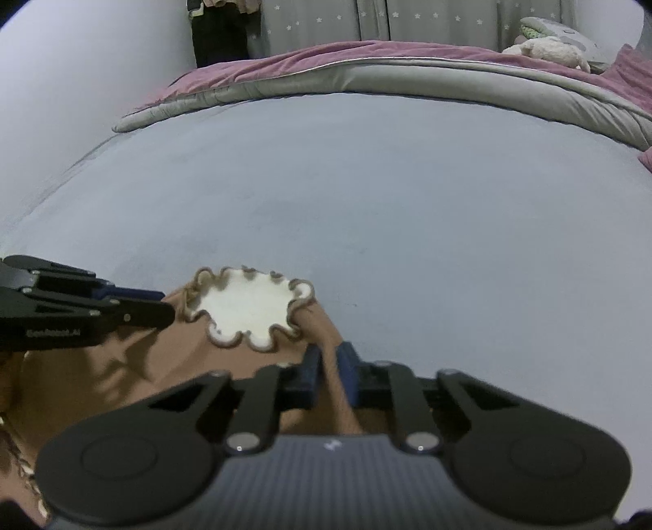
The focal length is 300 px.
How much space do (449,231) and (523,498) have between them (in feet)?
0.72

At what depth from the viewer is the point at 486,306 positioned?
175mm

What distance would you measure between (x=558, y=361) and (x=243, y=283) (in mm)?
201

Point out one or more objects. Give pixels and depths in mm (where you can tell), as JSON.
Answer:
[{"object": "collar", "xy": [249, 308], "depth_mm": 172}, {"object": "star-patterned curtain", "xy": [407, 20]}]

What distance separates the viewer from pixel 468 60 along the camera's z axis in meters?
0.46

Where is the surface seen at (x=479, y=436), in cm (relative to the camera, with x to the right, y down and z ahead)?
(3.2, 3.4, 5.2)

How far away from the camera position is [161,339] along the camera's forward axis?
0.17 metres

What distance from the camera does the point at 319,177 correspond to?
0.31m

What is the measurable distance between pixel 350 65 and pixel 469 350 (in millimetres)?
651

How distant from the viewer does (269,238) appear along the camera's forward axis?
0.25 metres

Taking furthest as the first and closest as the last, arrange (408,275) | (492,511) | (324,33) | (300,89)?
(324,33)
(300,89)
(408,275)
(492,511)

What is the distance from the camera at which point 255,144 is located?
424mm

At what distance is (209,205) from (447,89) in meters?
0.51

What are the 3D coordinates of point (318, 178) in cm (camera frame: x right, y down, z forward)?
(-1.4, -10.6, 31.3)

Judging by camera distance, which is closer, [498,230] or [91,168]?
[498,230]

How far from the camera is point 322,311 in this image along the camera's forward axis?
0.16 m

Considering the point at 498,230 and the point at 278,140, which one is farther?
the point at 278,140

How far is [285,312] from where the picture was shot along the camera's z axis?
0.547ft
